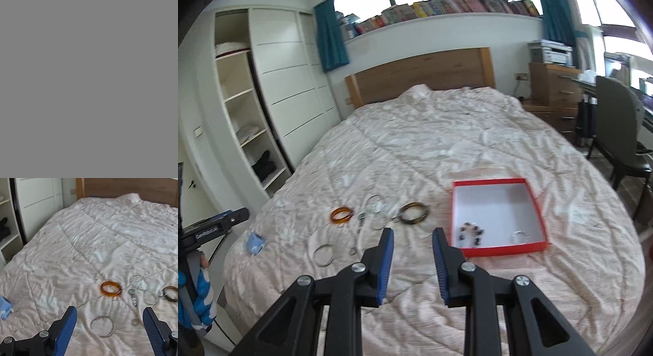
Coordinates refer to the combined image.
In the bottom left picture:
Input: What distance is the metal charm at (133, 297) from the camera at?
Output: It's 41.0 centimeters away.
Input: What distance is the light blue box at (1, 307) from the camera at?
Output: It's 40.3 centimeters away.
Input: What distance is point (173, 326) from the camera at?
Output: It's 29.7 centimeters away.
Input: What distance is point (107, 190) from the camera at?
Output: It's 160.5 centimeters away.
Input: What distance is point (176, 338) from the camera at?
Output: It's 5.8 centimeters away.
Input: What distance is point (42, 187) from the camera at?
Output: It's 126.4 centimeters away.
